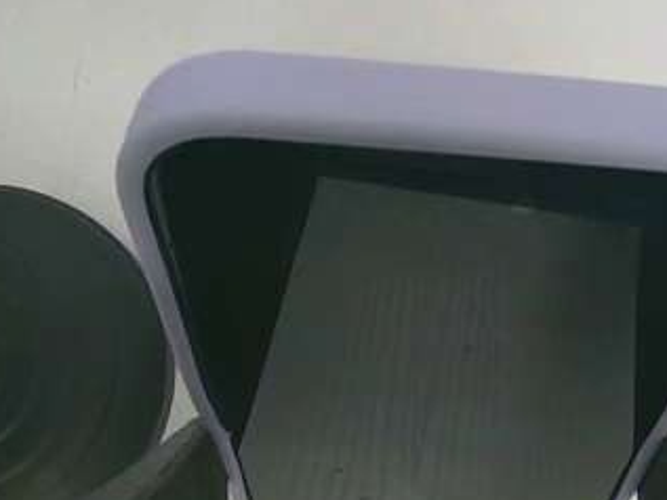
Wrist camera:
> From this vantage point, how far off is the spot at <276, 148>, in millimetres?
88
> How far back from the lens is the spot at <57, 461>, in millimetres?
233
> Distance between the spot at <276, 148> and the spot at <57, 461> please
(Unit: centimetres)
17.5
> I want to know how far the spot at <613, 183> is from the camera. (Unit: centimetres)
8.6
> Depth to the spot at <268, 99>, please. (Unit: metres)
0.087
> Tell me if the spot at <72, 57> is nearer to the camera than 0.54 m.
Yes.
